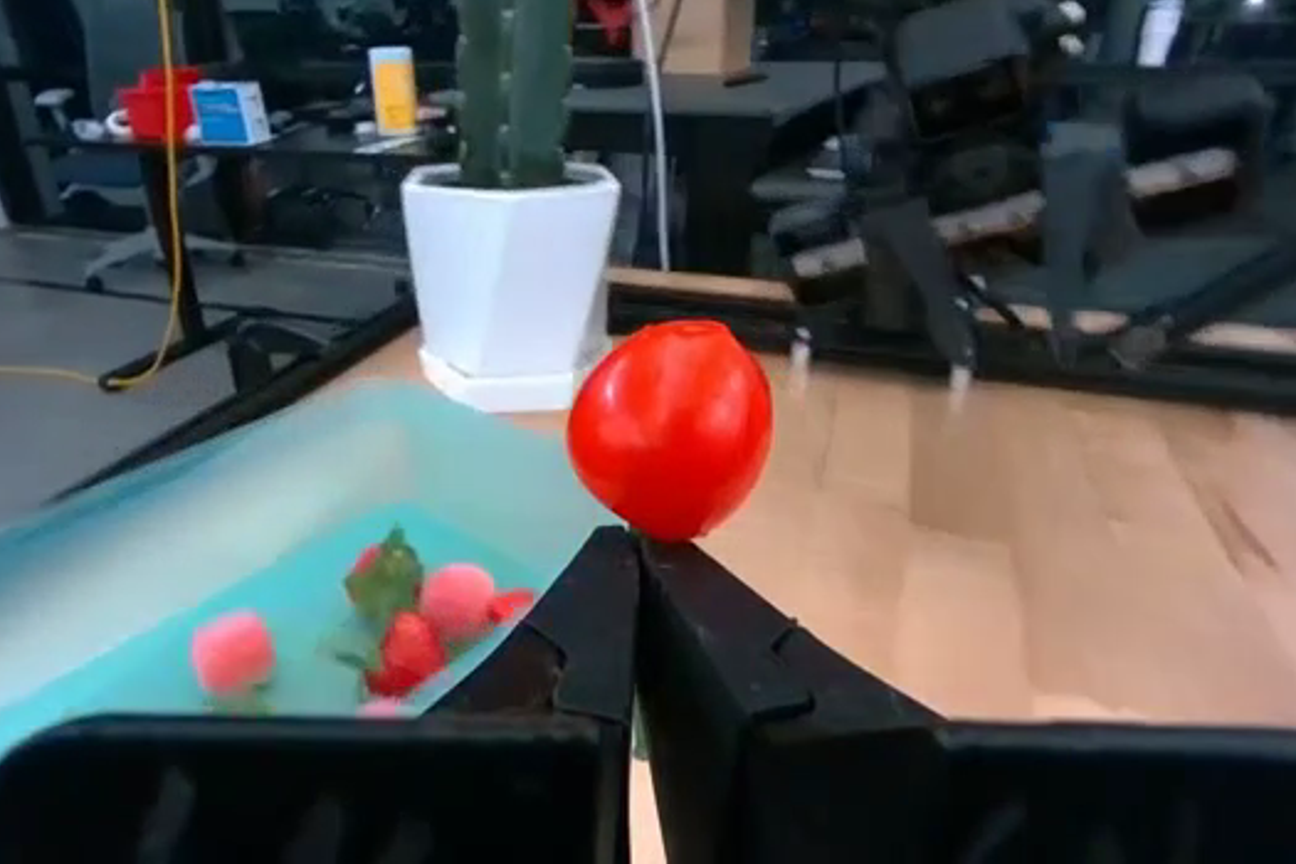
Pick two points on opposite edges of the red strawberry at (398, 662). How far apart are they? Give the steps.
True span ≈ 3.2 cm
Endpoints: (370, 691), (431, 630)
Apparent span = sqrt((431 - 370)^2 + (691 - 630)^2) = 86 px
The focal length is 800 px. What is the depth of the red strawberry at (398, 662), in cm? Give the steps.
Distance = focal length * true span / apparent span = 800 * 3.2 / 86 = 29.8 cm
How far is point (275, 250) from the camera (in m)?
3.915
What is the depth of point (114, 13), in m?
3.513
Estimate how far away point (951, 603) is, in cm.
35.2
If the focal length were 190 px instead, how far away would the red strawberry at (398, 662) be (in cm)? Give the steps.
Distance = focal length * true span / apparent span = 190 * 3.2 / 86 = 7.1 cm
